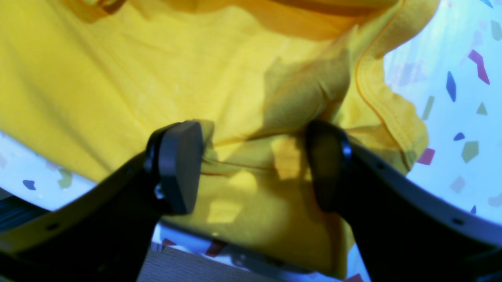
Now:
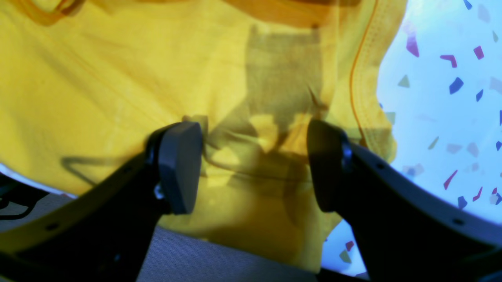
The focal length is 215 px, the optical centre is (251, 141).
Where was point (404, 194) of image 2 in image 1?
on the gripper
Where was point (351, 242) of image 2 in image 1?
hidden
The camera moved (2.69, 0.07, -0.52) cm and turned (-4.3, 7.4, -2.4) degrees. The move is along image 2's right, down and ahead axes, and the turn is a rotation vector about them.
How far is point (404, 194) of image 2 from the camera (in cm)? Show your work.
Match in image 1: it moves with the camera, so can't triangulate
Depth ≈ 5.9 cm
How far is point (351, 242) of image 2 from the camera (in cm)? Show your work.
Match in image 1: hidden, so can't triangulate
Depth ≈ 14.3 cm
